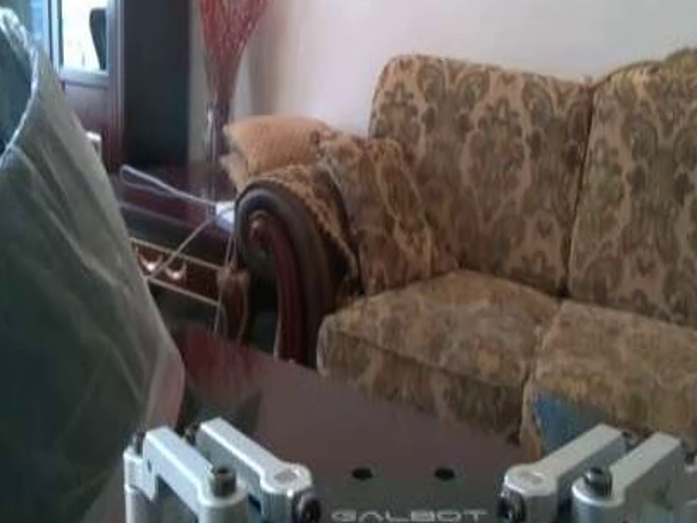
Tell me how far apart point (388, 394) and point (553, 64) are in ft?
3.795

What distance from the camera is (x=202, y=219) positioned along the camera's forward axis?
1.820 meters

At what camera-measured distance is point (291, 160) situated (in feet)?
6.380

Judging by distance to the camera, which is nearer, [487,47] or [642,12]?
[642,12]

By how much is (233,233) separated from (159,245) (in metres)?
0.386

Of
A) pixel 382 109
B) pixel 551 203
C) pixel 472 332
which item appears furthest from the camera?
pixel 382 109

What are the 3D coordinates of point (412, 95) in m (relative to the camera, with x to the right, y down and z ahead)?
(0.218, -0.430, 1.904)

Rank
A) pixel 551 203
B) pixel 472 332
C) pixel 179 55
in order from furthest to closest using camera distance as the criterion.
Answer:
pixel 179 55, pixel 551 203, pixel 472 332

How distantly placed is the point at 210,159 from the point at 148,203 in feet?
1.863

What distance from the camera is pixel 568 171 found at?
170.0 centimetres

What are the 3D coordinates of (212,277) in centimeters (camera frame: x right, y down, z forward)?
(-42.7, 3.6, 177.0)

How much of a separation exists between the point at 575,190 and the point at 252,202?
976mm

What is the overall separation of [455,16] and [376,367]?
3.936ft

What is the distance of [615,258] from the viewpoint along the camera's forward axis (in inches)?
64.09

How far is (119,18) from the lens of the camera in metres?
2.352

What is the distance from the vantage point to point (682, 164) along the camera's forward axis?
1.555 m

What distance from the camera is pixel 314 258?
4.879 feet

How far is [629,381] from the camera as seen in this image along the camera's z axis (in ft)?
3.892

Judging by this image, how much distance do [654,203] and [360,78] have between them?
3.917 feet

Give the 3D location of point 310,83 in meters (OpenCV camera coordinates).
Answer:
(-0.167, -0.586, 2.428)

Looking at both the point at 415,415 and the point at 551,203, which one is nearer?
the point at 415,415

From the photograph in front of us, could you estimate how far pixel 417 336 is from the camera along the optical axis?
4.417 ft

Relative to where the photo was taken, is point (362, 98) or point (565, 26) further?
point (362, 98)
